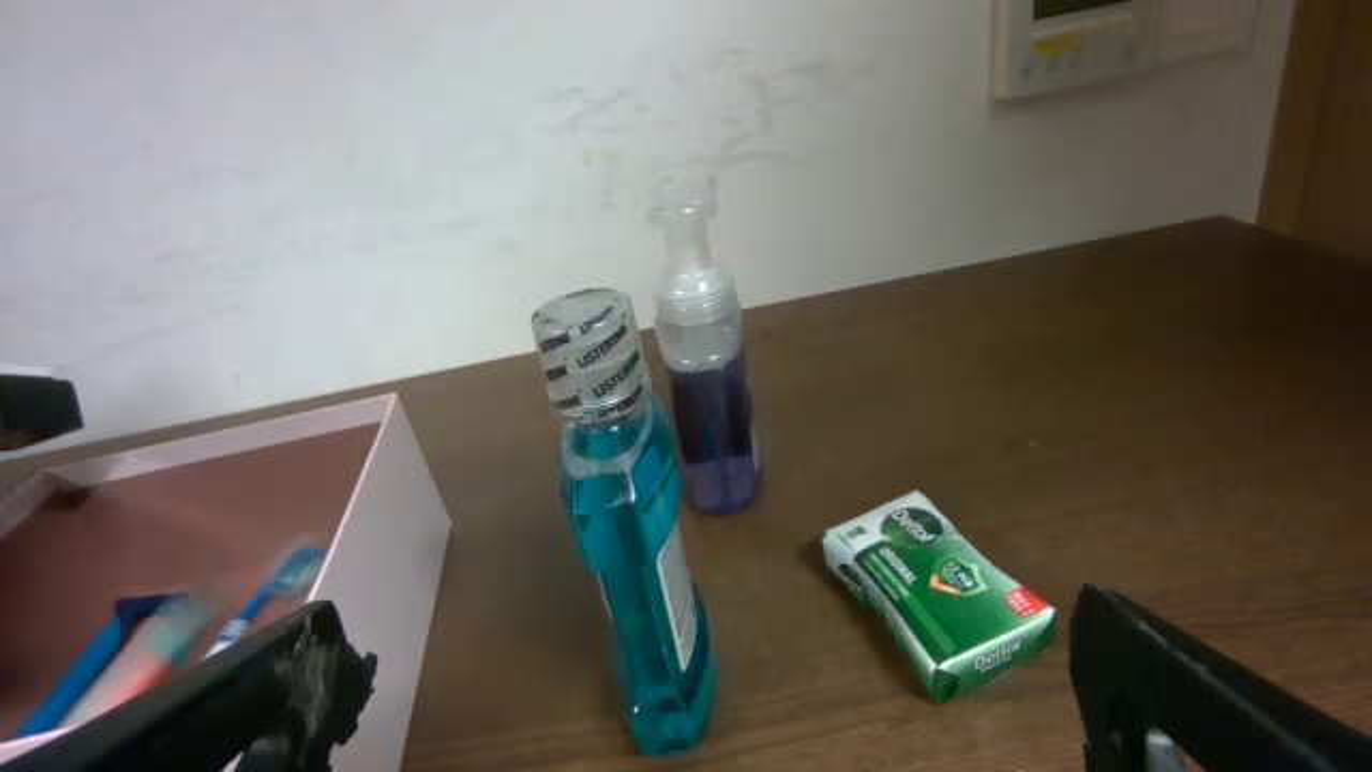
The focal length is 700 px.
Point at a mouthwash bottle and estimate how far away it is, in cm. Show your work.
Position in the image: (622, 483)
Edges: (576, 531), (679, 512)
Size in pixels = sqrt((679 - 576)**2 + (531 - 512)**2) = 105 px
Physical size ~ 3.4 cm
Depth = focal length * physical size / size in pixels = 700 * 3.4 / 105 = 22.7 cm
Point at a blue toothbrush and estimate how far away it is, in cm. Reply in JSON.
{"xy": [296, 569], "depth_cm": 39.6}
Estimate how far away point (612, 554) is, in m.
0.221
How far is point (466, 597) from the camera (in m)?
0.364
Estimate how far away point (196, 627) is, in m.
0.374
